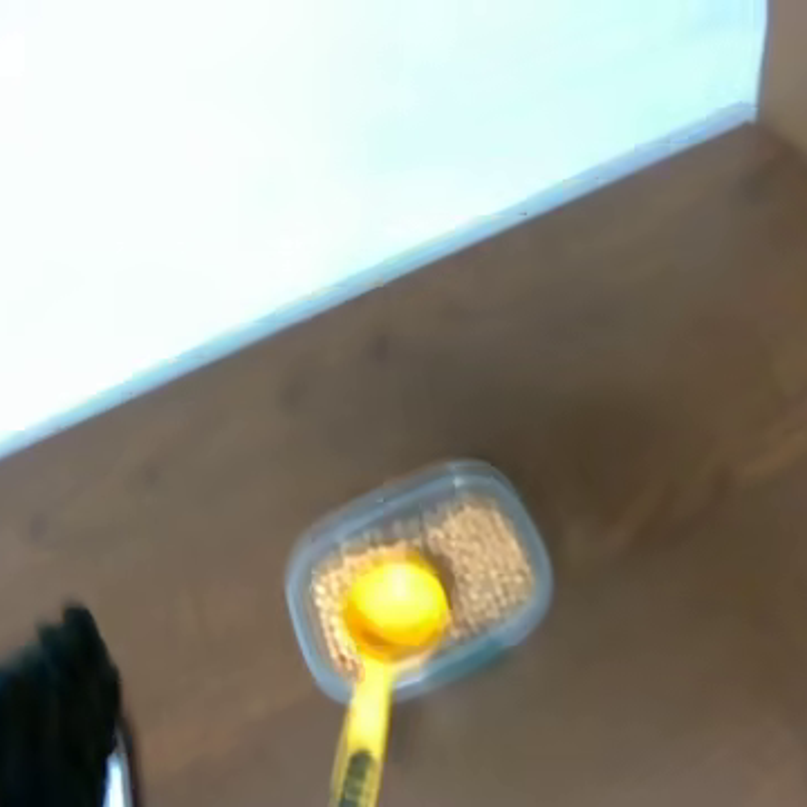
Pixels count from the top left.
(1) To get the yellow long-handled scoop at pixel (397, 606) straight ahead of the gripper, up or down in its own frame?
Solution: down
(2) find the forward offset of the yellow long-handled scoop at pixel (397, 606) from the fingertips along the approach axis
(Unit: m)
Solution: about 0.284m
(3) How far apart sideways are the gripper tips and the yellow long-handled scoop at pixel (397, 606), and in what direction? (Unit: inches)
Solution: left 1.3in
